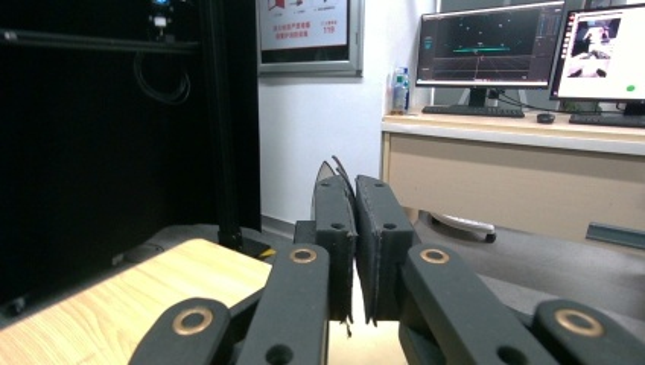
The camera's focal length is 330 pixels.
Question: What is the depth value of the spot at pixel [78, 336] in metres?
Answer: 0.4 meters

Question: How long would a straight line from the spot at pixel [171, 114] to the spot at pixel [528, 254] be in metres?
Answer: 2.0 meters

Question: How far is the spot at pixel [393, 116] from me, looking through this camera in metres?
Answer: 1.5 meters

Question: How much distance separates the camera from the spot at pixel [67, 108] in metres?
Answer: 1.3 meters

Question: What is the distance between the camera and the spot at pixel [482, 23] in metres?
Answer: 1.5 meters

